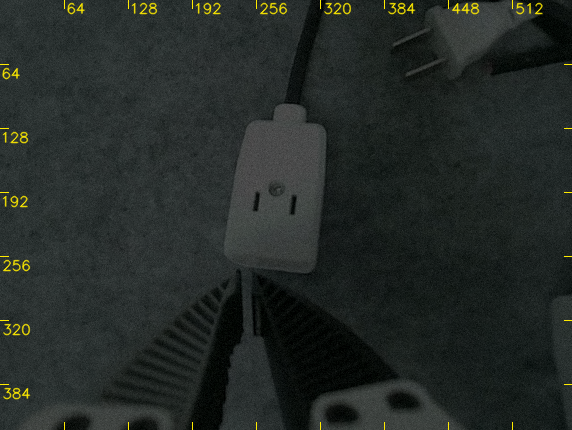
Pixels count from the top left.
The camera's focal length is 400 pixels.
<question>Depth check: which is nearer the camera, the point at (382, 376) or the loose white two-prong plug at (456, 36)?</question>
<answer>The point at (382, 376)</answer>
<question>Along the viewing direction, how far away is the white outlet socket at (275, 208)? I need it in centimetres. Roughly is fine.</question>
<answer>13 cm</answer>
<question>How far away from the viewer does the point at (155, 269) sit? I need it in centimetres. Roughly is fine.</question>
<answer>16 cm</answer>
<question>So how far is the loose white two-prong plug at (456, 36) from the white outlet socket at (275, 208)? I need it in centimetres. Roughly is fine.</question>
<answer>8 cm</answer>
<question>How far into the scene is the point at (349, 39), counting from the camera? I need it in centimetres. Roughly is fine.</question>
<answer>15 cm</answer>
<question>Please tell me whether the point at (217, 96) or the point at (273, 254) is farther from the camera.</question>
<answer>The point at (217, 96)</answer>
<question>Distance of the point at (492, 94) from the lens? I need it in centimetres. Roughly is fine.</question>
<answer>14 cm</answer>
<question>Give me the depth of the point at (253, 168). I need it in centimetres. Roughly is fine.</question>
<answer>13 cm</answer>
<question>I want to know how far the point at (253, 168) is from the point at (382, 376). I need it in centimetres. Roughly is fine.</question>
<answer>8 cm</answer>
